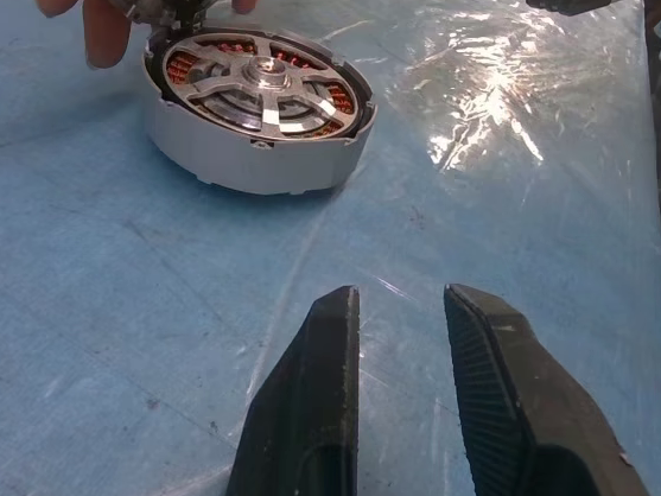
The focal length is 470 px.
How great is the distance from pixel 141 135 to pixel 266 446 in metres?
0.166

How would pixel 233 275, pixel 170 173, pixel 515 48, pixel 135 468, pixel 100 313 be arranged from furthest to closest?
pixel 515 48
pixel 170 173
pixel 233 275
pixel 100 313
pixel 135 468

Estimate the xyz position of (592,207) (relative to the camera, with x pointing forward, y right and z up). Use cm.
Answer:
(25.6, 14.9, 2.3)

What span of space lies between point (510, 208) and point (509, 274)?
0.048 meters

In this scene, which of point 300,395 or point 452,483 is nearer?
point 300,395

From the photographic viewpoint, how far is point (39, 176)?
0.167 metres

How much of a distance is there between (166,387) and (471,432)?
86 millimetres

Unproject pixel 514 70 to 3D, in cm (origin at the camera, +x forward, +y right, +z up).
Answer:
(35.7, 14.3, 13.8)

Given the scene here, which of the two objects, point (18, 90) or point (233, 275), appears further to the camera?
point (18, 90)

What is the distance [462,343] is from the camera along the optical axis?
8.5 cm

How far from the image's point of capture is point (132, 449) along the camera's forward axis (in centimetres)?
11.7

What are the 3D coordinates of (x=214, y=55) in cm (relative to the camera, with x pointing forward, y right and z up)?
(19.4, -4.7, 7.9)

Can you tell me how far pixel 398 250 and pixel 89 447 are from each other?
125 mm

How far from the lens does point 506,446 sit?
64 mm

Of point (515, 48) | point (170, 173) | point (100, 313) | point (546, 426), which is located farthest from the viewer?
point (515, 48)

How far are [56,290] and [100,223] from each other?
29 millimetres

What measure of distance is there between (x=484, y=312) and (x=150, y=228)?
12.3 centimetres

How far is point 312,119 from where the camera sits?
0.187 m

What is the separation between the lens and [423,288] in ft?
0.591

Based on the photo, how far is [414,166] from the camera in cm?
23.5

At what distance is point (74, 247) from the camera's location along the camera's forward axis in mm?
151

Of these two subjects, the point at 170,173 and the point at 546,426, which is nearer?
the point at 546,426

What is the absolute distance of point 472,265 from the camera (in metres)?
0.197
